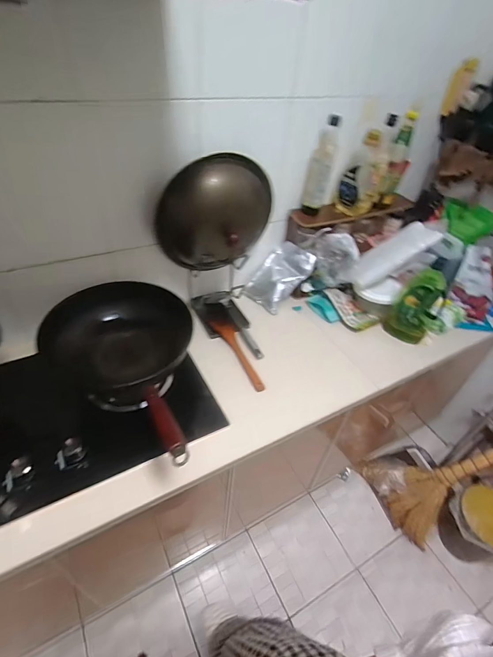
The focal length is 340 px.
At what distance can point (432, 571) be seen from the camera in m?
1.318

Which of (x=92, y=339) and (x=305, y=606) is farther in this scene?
(x=305, y=606)

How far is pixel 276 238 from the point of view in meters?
1.177

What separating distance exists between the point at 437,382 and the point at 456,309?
0.573 metres

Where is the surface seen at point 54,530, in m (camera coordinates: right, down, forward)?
(-0.432, 0.453, 0.775)

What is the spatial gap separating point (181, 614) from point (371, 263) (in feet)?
4.449

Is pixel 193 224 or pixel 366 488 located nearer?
pixel 193 224

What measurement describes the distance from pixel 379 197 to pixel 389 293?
323 millimetres

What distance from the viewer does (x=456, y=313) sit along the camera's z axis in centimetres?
113.9

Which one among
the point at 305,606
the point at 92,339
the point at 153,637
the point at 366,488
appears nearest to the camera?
the point at 92,339

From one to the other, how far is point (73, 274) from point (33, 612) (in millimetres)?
1140

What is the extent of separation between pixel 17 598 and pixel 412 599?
4.548 feet

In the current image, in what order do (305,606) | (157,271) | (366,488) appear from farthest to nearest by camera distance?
(366,488), (305,606), (157,271)

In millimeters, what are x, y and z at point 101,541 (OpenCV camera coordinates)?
(-530, 781, 1261)

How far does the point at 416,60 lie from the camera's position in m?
1.200

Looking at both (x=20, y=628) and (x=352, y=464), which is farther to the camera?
(x=352, y=464)

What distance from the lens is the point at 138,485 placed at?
2.930ft

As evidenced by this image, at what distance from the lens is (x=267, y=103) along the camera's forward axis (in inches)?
35.30

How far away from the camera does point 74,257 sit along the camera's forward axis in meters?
0.892

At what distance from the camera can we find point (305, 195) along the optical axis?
1078mm

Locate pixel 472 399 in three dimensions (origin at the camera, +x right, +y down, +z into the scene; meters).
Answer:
(0.991, 0.311, 1.515)

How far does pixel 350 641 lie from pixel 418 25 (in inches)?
81.88

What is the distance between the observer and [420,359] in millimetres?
1081
